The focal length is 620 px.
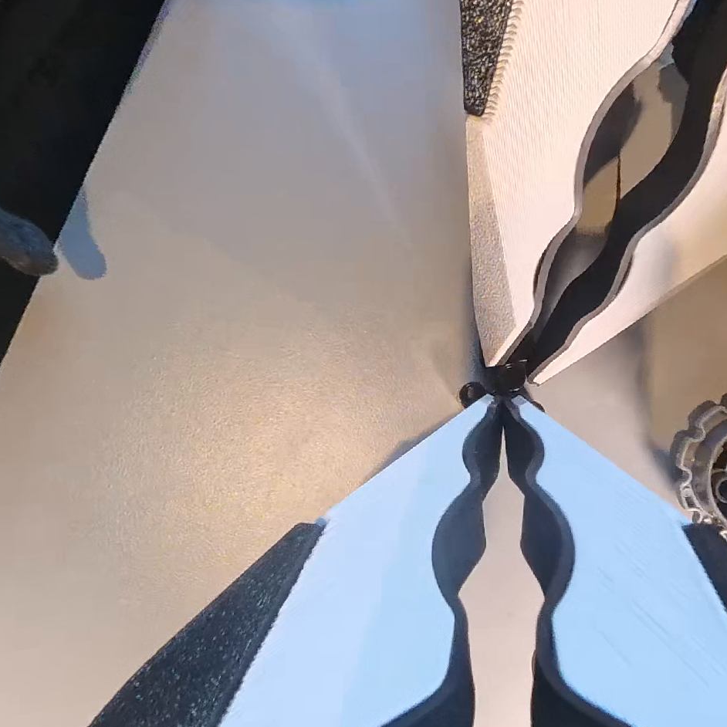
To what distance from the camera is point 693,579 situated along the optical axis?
0.240 feet

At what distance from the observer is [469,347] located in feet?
0.552

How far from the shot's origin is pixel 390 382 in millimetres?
169

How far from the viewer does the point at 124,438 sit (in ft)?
0.571

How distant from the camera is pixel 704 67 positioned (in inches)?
4.39

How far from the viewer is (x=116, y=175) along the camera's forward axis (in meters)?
0.178

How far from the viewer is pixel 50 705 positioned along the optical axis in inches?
6.72
